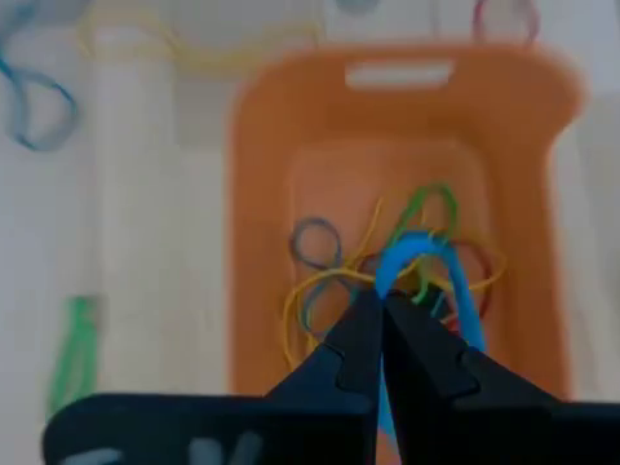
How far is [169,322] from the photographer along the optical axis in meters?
0.229

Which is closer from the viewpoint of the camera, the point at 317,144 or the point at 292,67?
the point at 292,67

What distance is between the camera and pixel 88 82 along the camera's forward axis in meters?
0.251

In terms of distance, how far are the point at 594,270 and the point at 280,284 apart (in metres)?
0.173

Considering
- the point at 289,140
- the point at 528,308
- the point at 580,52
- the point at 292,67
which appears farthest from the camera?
the point at 580,52

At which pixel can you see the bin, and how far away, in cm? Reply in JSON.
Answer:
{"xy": [260, 194], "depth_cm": 19.9}

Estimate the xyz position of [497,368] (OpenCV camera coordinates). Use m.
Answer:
(0.029, 0.021, 0.064)

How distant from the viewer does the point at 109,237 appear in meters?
0.237

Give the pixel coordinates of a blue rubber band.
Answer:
[408, 248]

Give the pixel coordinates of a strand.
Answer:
(468, 317)

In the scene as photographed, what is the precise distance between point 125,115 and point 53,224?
2.90 inches

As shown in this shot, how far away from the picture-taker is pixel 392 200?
0.748 feet

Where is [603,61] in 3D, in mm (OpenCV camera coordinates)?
(175, -102, 240)

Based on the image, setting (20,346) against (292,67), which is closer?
(292,67)

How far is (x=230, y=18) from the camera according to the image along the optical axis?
0.253 metres

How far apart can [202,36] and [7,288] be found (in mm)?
180

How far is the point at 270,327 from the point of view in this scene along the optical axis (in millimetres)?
207

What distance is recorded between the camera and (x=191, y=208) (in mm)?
237

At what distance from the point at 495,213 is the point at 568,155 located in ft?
0.199

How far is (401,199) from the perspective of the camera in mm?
228
